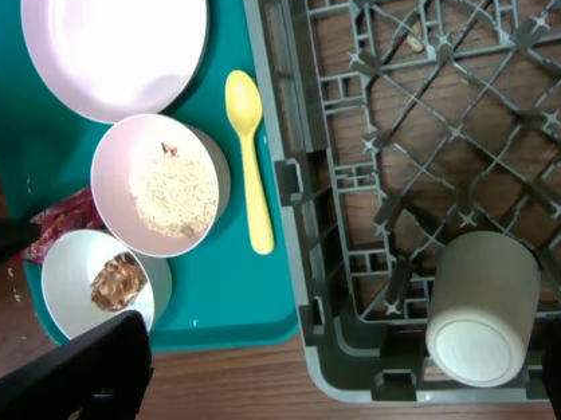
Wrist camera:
Q: Panning which way, left or right, would be a mistake if you want the grey rack @ (x=461, y=66) centred in the shot? Answer in JSON.
A: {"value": "left"}
Q: Would cropping away the right half of this picture keep the white cup @ (x=487, y=274) in view? Answer in JSON.
A: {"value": "no"}
Q: Which way should the wrist camera pan, right or left, to bring the white cup @ (x=487, y=274) to the middle of the image? Answer in JSON.
A: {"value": "right"}
